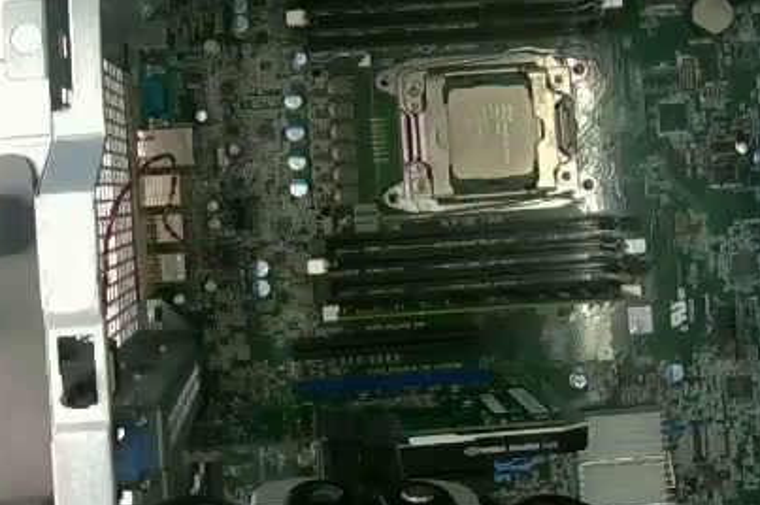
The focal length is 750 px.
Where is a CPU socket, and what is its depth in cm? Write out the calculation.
Location: (491, 119)
Edge pixels: (402, 136), (575, 125)
Size in the image = √((575 − 402)² + (136 − 125)²) = 173 px
Real size ≈ 8.3 cm
Depth = focal length × real size ÷ size in the image = 750 × 8.3 ÷ 173 = 36.0 cm
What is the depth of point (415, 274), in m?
0.354
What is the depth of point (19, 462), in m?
0.361
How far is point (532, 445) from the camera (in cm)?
28.6
